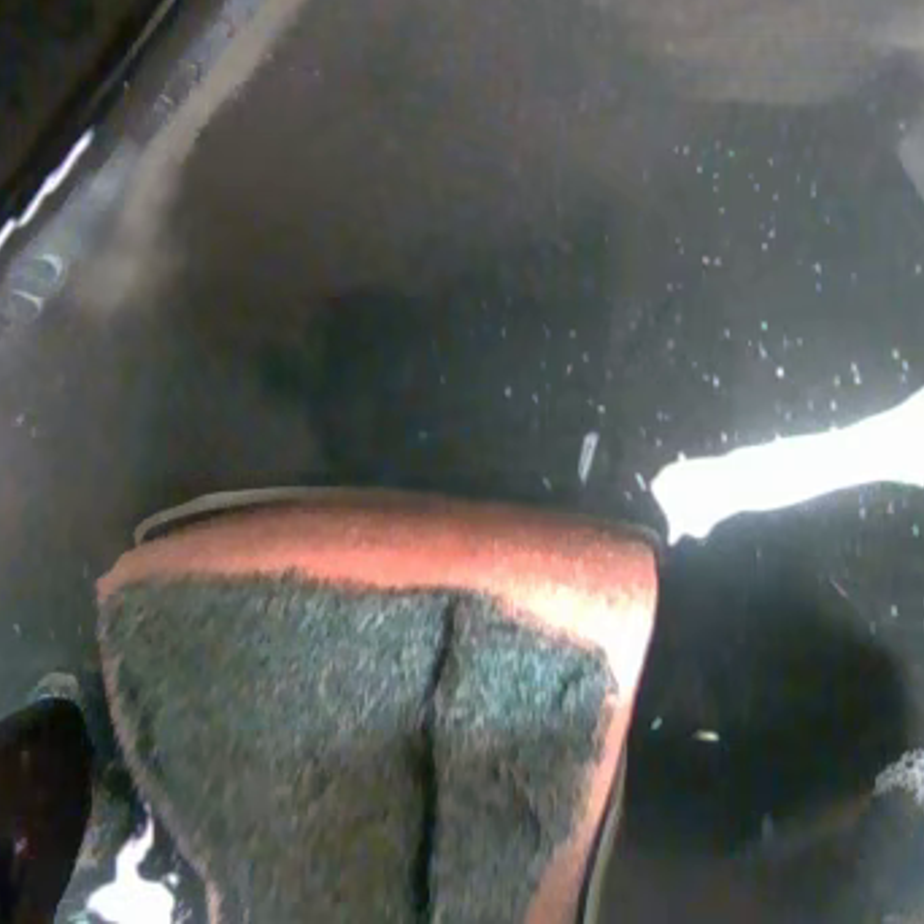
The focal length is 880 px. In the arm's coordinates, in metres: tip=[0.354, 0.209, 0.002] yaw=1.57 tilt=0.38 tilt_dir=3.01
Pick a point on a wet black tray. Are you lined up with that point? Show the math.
Wet black tray: pixel (784, 274)
Going straight down, the gripper lands at: (508, 751)
Error right in the picture ≈ 0.031 m
Error up in the picture ≈ 0.052 m
Picture right, in the arm's axes = (cos(yaw), sin(yaw)) = (cos(1.57), sin(1.57)) = (0.001, 1.000)
Picture up, in the arm's axes = (-sin(yaw), cos(yaw)) = (-1.000, 0.001)
Move = error right · picture right + error up · picture up = 0.031 · (0.001, 1.000) + 0.052 · (-1.000, 0.001) = (-0.052, 0.031) m
Target = tip + move = (0.354, 0.209) + (-0.052, 0.031) = (0.302, 0.240) m
Distance to move = √((-0.052)² + 0.031²) = 0.061 m
Lined up (within 0.02 m)? 0.061 ≥ 0.02, so no
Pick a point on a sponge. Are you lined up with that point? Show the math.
Sponge: pixel (371, 695)
Going straight down, the gripper lands at: (508, 751)
Error right in the picture ≈ -0.013 m
Error up in the picture ≈ 0.012 m
Picture right, in the arm's axes = (cos(yaw), sin(yaw)) = (cos(1.57), sin(1.57)) = (0.001, 1.000)
Picture up, in the arm's axes = (-sin(yaw), cos(yaw)) = (-1.000, 0.001)
Move = error right · picture right + error up · picture up = -0.013 · (0.001, 1.000) + 0.012 · (-1.000, 0.001) = (-0.012, -0.013) m
Target = tip + move = (0.354, 0.209) + (-0.012, -0.013) = (0.342, 0.196) m
Distance to move = √((-0.012)² + (-0.013)²) = 0.018 m
Lined up (within 0.02 m)? 0.018 < 0.02, so yes
